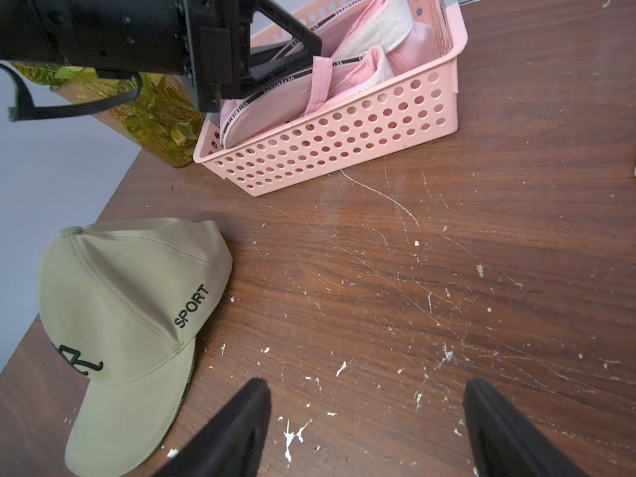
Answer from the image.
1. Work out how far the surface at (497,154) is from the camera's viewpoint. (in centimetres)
23.6
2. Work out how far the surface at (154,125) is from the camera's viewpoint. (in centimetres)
46.9
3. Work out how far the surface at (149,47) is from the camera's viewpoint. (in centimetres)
18.5
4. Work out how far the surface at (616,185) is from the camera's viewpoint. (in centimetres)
17.6
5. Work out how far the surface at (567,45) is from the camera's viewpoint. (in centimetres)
24.7
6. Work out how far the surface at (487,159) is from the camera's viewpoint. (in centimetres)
23.9
